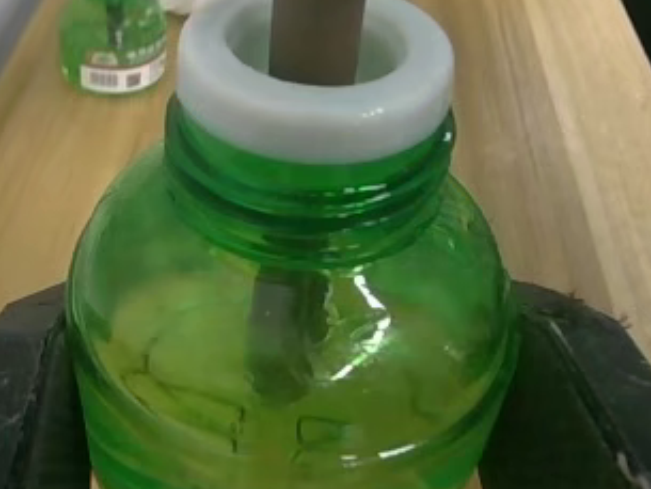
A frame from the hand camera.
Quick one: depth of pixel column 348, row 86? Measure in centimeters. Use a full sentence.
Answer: Relative to the camera, pixel column 348, row 86 sits at a depth of 7.0cm.
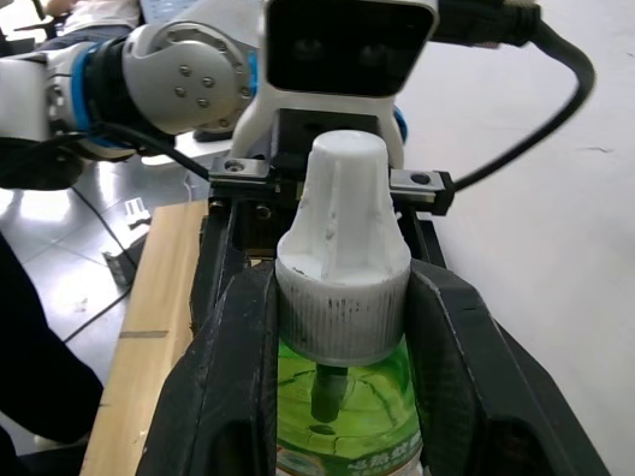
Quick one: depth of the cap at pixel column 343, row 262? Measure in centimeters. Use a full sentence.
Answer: Relative to the camera, the cap at pixel column 343, row 262 sits at a depth of 8.6cm.
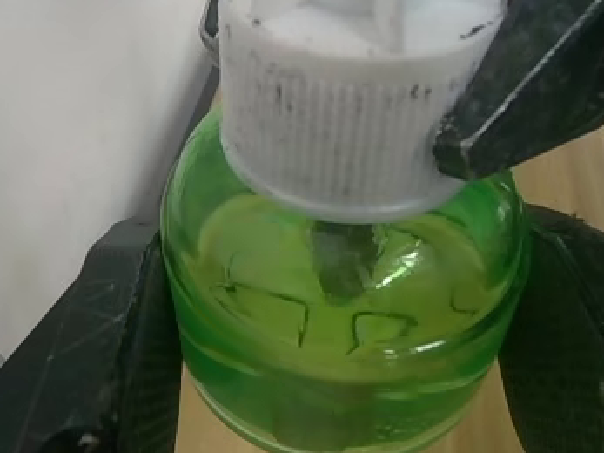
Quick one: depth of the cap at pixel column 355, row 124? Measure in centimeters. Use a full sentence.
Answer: Relative to the camera, the cap at pixel column 355, row 124 sits at a depth of 5.6cm.
